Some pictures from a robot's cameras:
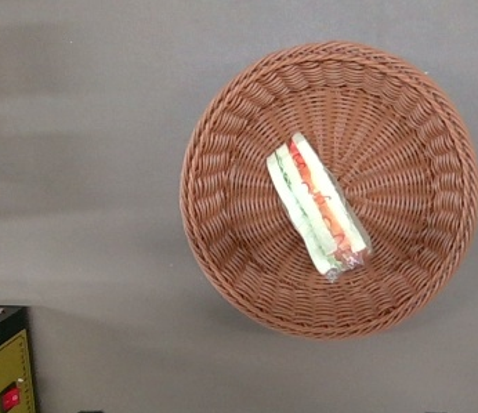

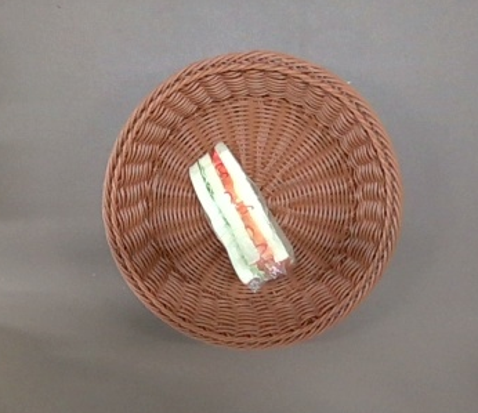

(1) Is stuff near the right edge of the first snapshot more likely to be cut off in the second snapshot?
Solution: No
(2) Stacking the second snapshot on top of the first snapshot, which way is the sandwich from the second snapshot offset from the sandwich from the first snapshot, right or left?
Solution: Left
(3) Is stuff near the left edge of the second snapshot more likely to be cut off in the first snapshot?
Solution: No
